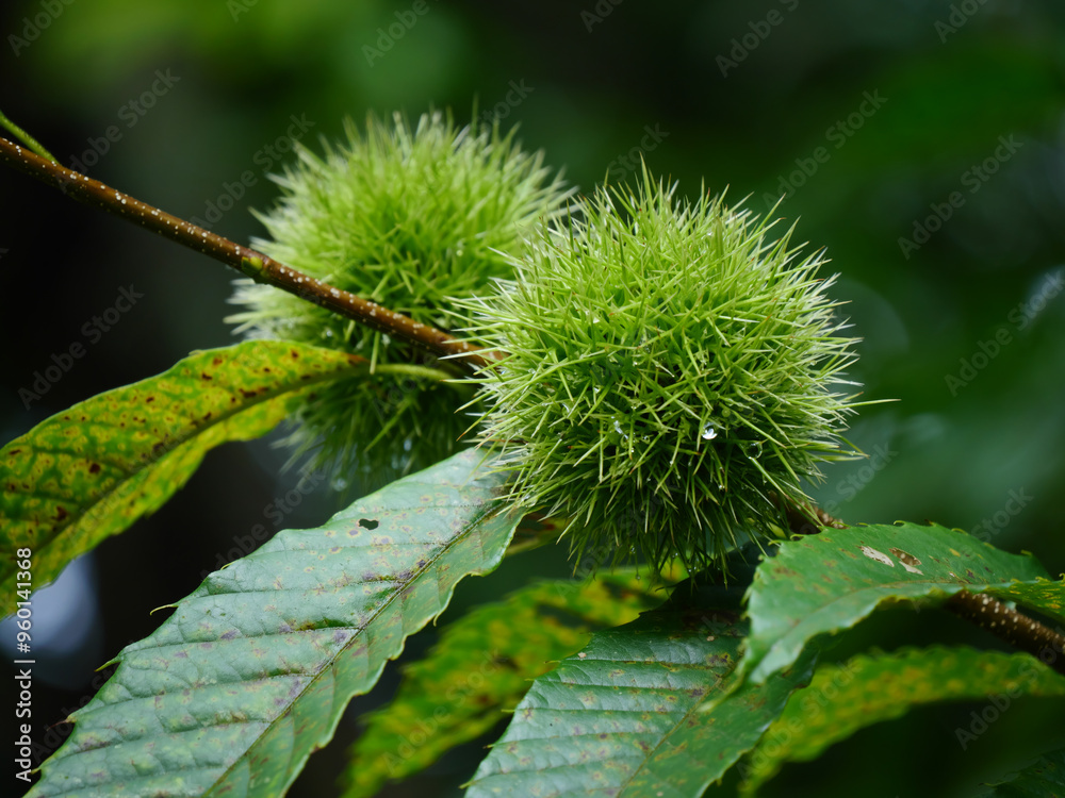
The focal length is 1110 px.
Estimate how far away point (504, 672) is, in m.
0.218
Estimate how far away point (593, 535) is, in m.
0.177
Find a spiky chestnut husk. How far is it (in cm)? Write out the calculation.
Pixel: (664, 375)
Edge pixels: (600, 189), (721, 557)
Size in the image = sqrt((721 - 600)^2 + (557 - 189)^2) = 387 px
True size ≈ 6.0 cm
Depth = focal length * true size / size in the image = 1110 * 6.0 / 387 = 17.2 cm
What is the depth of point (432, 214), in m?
0.211
